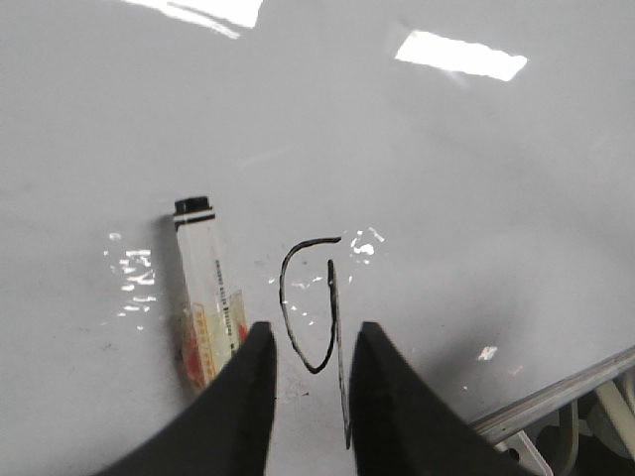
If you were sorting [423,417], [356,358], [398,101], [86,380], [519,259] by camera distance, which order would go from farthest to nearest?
[519,259], [398,101], [86,380], [356,358], [423,417]

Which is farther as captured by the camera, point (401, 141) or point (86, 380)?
point (401, 141)

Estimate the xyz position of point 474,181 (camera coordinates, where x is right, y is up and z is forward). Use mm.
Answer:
(104, 24, 327)

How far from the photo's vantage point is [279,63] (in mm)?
229

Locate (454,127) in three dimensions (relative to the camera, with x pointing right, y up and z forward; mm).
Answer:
(87, 58, 313)

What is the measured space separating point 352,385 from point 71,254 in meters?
0.113

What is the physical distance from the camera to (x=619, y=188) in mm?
463

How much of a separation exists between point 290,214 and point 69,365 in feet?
0.359

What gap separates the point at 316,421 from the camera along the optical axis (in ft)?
0.783

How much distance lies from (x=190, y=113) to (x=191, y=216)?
4.5cm

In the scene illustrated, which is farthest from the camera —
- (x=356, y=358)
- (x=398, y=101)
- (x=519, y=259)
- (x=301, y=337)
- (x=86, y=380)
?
(x=519, y=259)

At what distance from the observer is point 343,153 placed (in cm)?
25.5

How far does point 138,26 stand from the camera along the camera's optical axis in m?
0.189

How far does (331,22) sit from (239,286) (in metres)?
0.139

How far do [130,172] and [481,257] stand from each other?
0.237m

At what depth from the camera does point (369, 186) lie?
0.267 m

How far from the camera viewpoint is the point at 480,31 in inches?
12.85

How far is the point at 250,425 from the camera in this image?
9.4 centimetres

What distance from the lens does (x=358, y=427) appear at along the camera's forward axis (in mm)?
113

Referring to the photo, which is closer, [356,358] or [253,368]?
[253,368]

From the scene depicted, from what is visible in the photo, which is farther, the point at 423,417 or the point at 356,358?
the point at 356,358

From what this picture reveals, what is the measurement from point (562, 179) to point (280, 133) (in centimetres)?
27.3

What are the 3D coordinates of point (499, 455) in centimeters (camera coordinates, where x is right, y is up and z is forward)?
(2.5, -3.2, 6.7)
